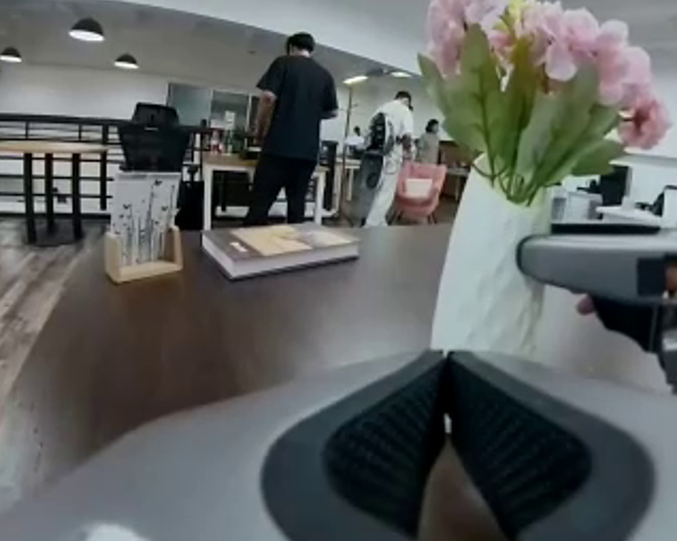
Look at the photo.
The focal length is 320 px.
Compared to the flowers located at (535, 64), how much farther from the lens is the surface at (407, 343)? Round it. about 0.24 meters
Has the surface at (386, 265) got more than 0.4 meters of space between it and the camera? yes
Give me the depth of the vase located at (486, 277). Round it. about 0.18 meters
